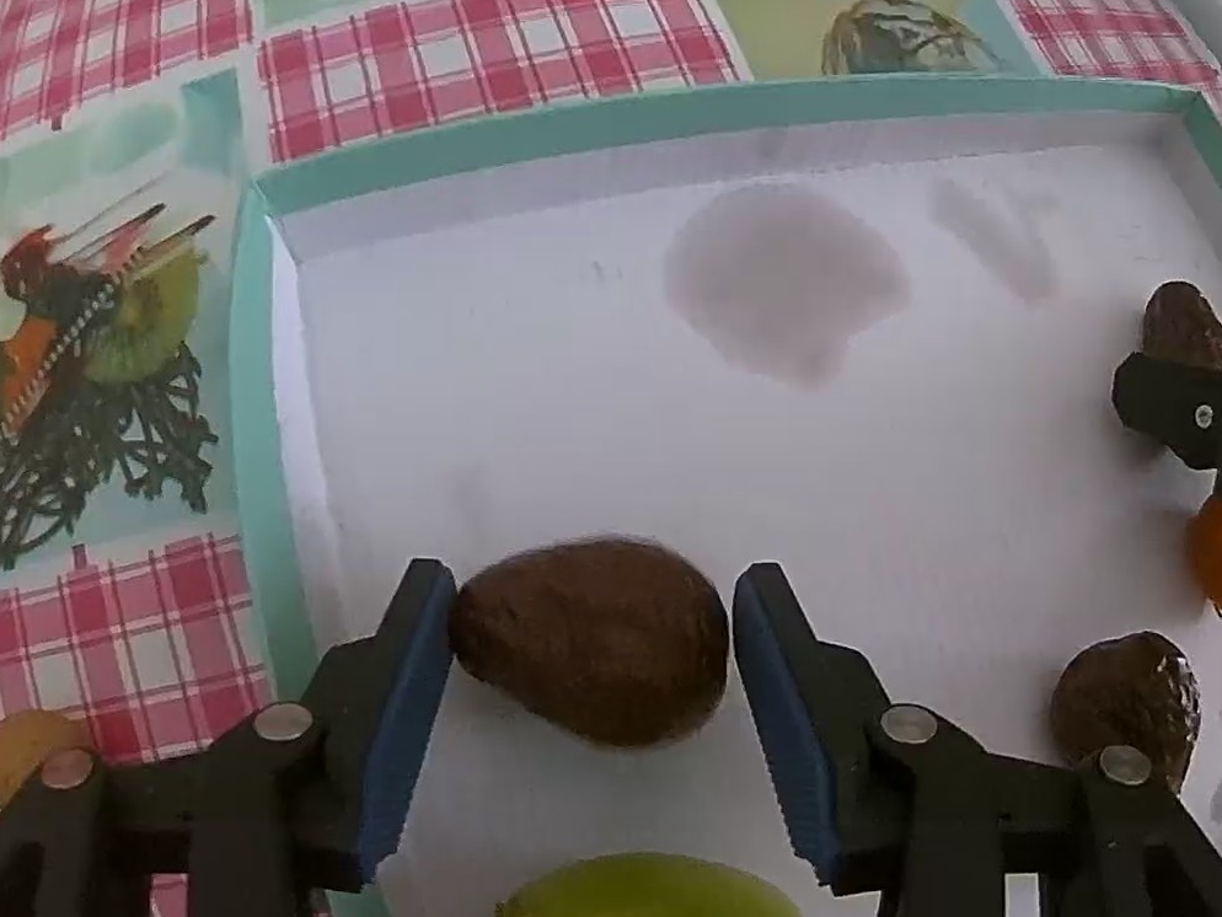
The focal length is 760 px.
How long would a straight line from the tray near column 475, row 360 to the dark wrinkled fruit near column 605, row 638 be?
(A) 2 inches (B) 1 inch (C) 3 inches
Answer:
C
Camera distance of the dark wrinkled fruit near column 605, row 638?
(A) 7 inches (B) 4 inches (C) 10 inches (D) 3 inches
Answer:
B
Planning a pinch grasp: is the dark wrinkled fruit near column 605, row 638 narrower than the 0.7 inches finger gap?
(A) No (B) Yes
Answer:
A
